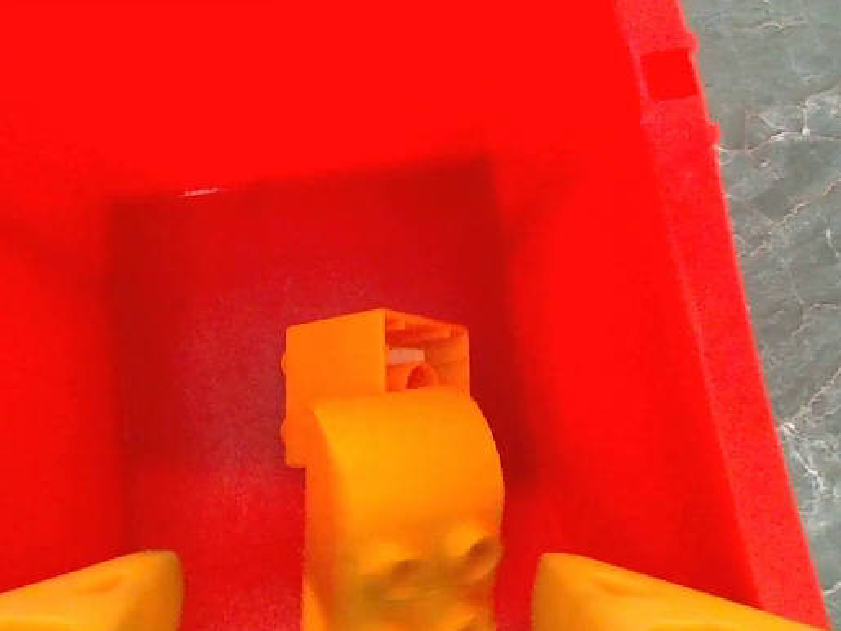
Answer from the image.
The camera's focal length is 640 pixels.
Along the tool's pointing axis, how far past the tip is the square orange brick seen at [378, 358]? 4 cm
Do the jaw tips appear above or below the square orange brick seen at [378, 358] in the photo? below
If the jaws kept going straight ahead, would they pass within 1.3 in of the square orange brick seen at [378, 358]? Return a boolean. true
